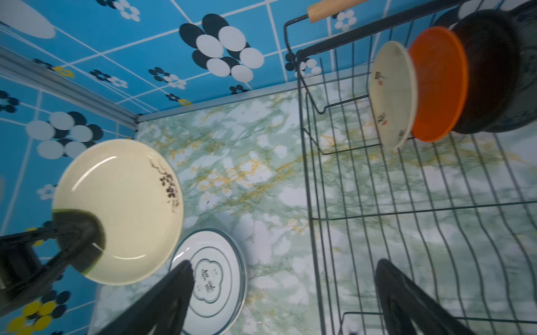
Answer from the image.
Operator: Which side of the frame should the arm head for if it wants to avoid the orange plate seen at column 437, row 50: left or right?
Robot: Left
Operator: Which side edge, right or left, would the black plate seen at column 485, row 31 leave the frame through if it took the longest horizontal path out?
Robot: Left
